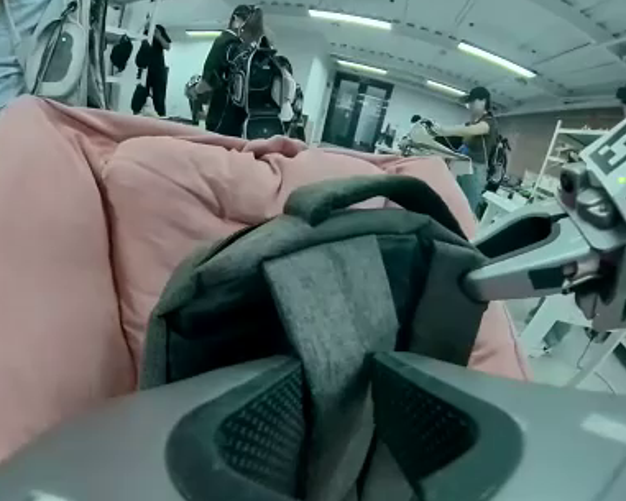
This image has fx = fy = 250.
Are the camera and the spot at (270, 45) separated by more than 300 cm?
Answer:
No.
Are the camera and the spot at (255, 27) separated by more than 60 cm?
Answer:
Yes.
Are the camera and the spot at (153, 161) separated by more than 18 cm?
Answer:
Yes.
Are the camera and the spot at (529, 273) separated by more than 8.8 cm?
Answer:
Yes.
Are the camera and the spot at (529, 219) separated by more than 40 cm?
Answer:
No.
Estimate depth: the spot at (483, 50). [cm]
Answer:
230 cm.
